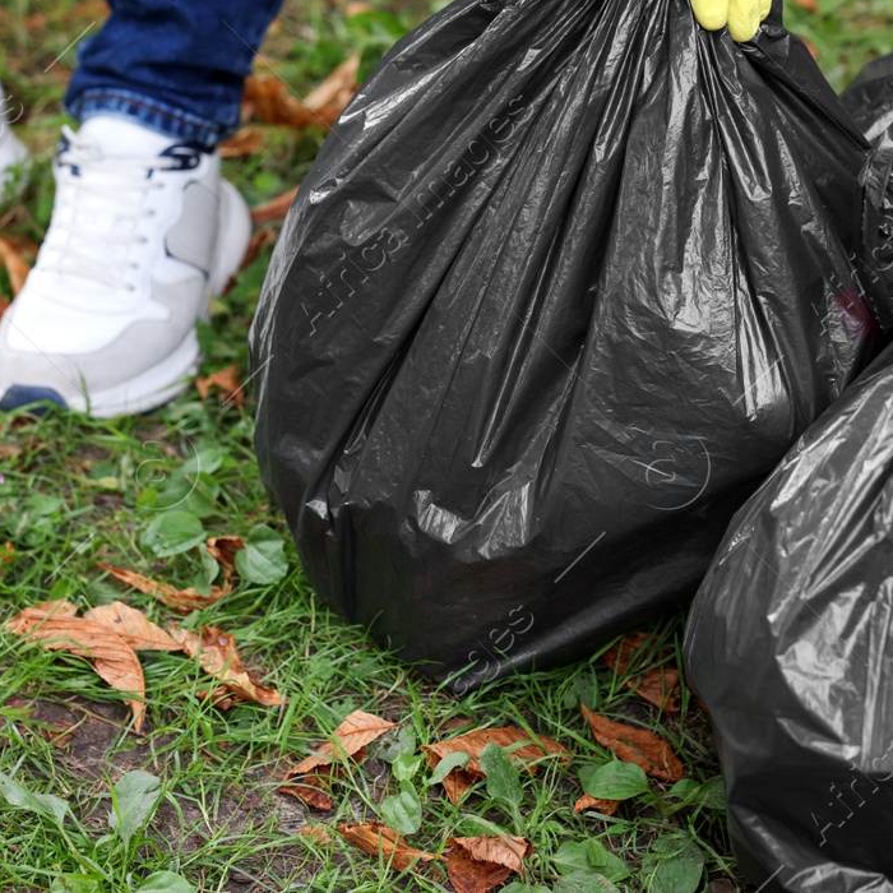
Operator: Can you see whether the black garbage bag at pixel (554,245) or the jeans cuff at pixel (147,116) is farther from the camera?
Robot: That would be the jeans cuff.
